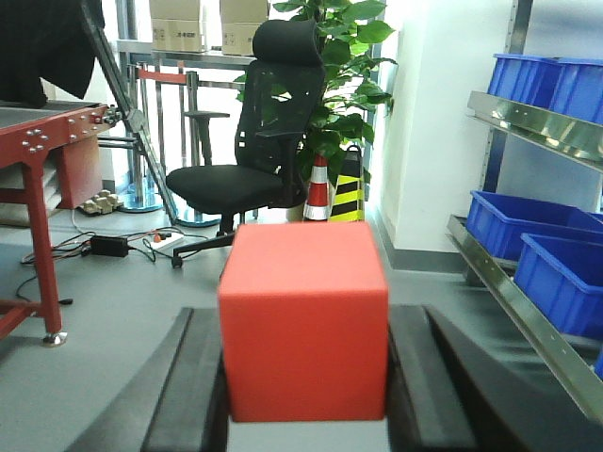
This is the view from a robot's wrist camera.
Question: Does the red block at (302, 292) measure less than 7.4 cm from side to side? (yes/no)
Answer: yes

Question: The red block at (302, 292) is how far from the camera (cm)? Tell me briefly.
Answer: 8.3 cm.

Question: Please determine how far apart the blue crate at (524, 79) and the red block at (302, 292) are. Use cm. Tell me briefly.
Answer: Around 173.0 cm, point to point.

